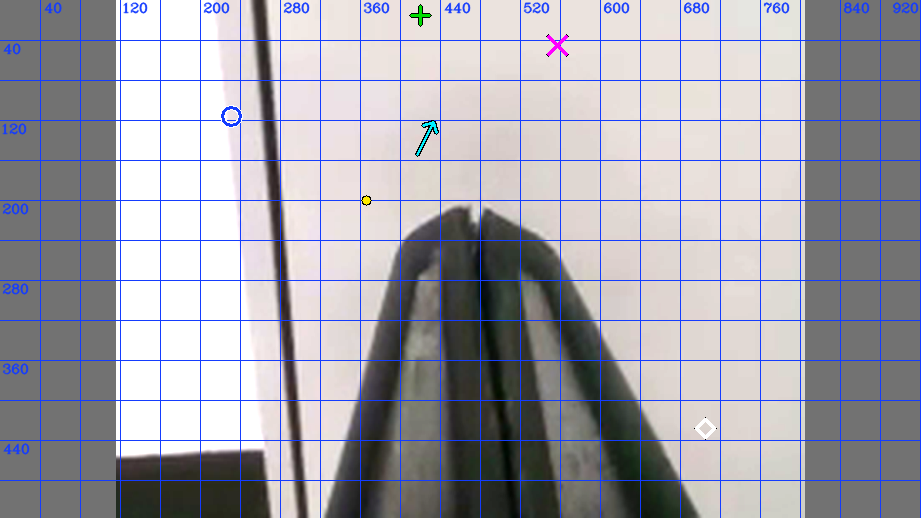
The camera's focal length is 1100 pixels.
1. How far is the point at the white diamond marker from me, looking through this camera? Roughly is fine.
approx. 36 cm
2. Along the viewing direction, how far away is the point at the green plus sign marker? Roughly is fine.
approx. 25 cm
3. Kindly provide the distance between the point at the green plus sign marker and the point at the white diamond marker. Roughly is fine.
approx. 17 cm
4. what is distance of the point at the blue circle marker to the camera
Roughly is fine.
approx. 26 cm
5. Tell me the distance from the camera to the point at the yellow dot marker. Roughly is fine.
approx. 28 cm
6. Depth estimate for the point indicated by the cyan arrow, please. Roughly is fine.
approx. 27 cm
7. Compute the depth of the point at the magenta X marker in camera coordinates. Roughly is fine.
approx. 26 cm
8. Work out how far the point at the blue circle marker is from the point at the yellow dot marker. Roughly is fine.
approx. 4 cm
